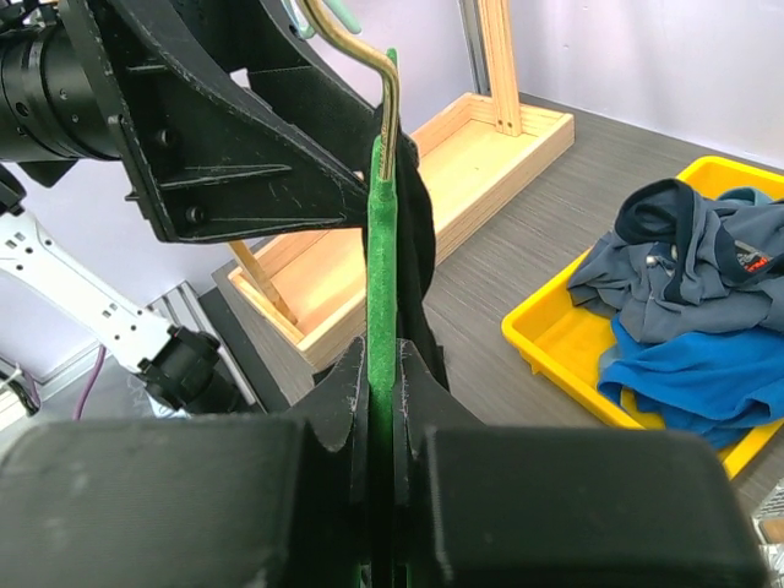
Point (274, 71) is 42.3 centimetres above the table.
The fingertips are 37.8 centimetres off the table.
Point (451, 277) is 0.0 centimetres above the table.
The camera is 49.5 centimetres above the table.
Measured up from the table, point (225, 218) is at 39.9 centimetres.
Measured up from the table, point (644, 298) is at 8.7 centimetres.
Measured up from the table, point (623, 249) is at 9.0 centimetres.
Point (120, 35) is 46.6 centimetres above the table.
